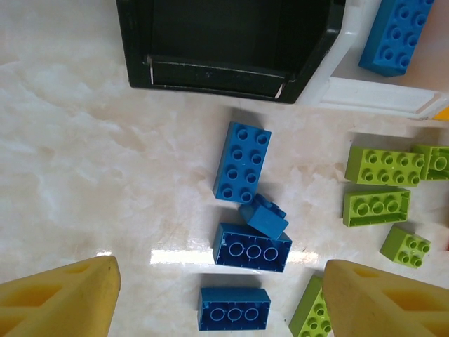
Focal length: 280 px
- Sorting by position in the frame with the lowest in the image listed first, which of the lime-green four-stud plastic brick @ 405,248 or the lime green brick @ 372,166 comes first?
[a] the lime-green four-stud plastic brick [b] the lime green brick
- [a]
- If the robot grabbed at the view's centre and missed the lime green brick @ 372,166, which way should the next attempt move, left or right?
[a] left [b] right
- [b]
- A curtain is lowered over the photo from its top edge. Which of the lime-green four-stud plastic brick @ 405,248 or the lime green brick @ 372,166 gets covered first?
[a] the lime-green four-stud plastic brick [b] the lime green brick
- [b]
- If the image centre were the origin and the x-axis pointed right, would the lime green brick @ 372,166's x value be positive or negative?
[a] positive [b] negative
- [a]
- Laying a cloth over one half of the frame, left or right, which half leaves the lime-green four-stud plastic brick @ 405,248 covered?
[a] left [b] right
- [b]
